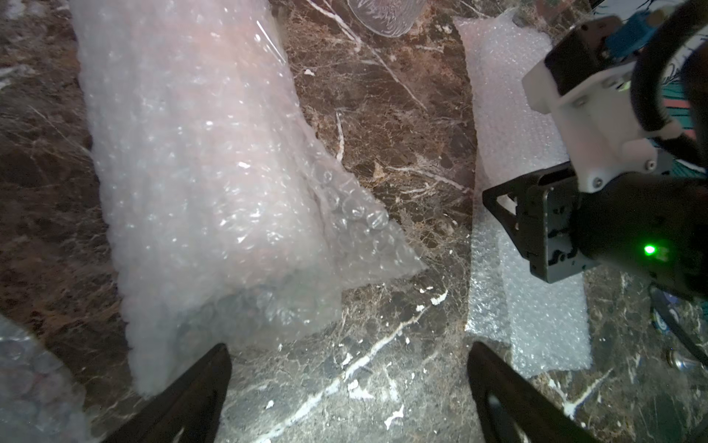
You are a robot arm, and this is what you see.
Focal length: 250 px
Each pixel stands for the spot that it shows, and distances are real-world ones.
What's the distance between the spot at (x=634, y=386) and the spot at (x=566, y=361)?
Approx. 12.8 centimeters
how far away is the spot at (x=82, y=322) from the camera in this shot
Approx. 13.3 centimeters
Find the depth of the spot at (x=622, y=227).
Approx. 12.6 centimeters
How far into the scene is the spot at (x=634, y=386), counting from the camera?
Approx. 30.3 centimeters
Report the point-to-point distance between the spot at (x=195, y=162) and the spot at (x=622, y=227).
Approx. 20.2 centimeters
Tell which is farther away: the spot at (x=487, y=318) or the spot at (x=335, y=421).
The spot at (x=487, y=318)
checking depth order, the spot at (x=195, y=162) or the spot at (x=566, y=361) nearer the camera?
The spot at (x=195, y=162)
